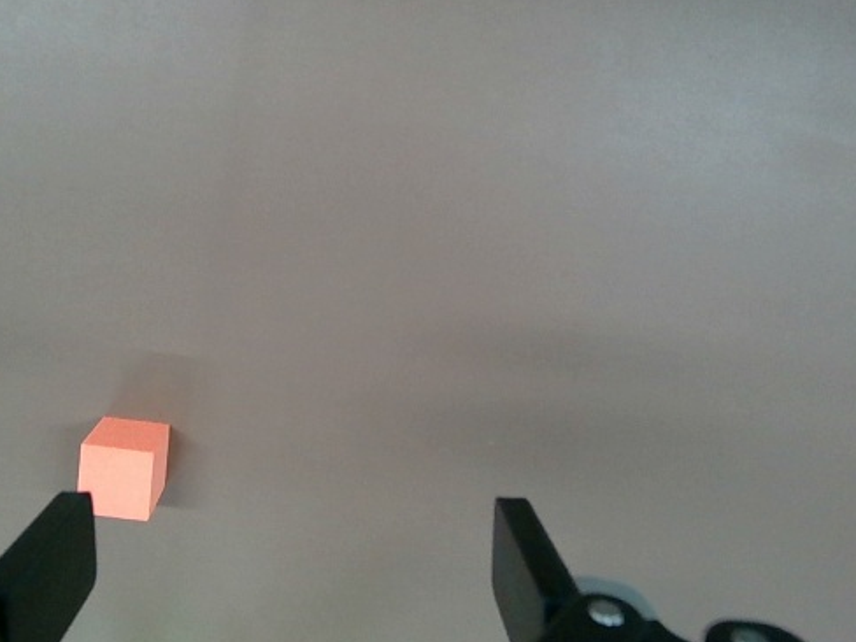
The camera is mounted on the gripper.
[request] Test: the orange block width greater than 50 millimeters? Return a boolean.
[reply] True
[request] Say the depth of the orange block. (Unit: millimeters) Leave out the unit.
[reply] 555
